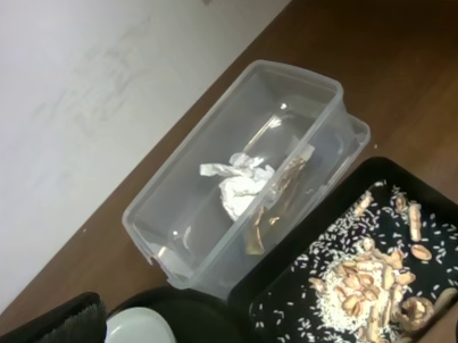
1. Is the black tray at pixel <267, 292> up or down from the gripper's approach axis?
Shift down.
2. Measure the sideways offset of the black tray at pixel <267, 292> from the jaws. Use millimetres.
About 16mm to the left, I think.
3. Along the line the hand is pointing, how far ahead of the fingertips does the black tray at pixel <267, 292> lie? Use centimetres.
Approx. 29.8cm.
